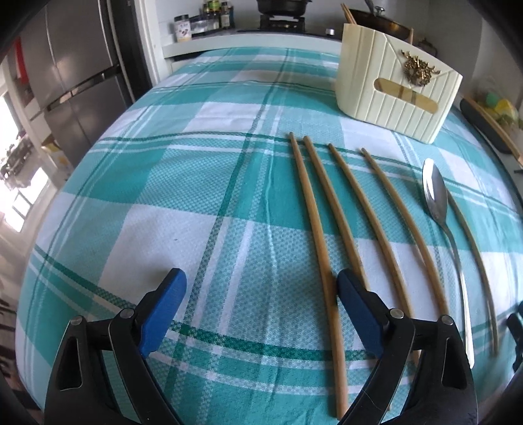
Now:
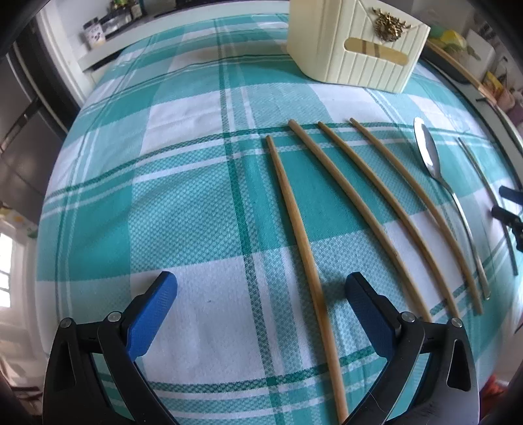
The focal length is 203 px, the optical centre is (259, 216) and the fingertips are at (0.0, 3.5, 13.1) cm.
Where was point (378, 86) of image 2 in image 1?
[406, 132]
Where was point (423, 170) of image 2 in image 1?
[425, 210]
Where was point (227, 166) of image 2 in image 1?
[238, 156]
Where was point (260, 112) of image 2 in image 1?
[284, 127]
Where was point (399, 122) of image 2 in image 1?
[415, 164]
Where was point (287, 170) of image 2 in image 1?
[284, 170]
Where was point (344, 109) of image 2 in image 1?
[361, 141]
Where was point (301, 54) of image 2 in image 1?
[340, 89]
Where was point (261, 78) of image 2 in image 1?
[298, 102]
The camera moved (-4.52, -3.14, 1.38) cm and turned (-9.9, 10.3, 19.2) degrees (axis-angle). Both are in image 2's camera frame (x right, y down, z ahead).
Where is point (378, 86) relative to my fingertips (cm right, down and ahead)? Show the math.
Same point in image 1: (406, 132)
Lens distortion: too large to triangulate
Depth by eye ≈ 18.3 cm
Right of the camera ≈ 15.0 cm
Down from the camera ≈ -16.4 cm
From the fingertips = (right, down, depth) − fingertips = (15.0, -16.4, 18.3) − (0.0, 3.5, 13.1) = (15.0, -19.9, 5.2) cm
Would closing now pinch that exact spot? no
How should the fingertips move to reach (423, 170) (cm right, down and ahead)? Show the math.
Same point in image 1: (425, 210)
Lens distortion: too large to triangulate
Depth by eye ≈ 14.0 cm
Right of the camera ≈ 15.4 cm
Down from the camera ≈ -4.3 cm
From the fingertips = (right, down, depth) − fingertips = (15.4, -4.3, 14.0) − (0.0, 3.5, 13.1) = (15.4, -7.8, 0.9) cm
Would closing now pinch that exact spot? no
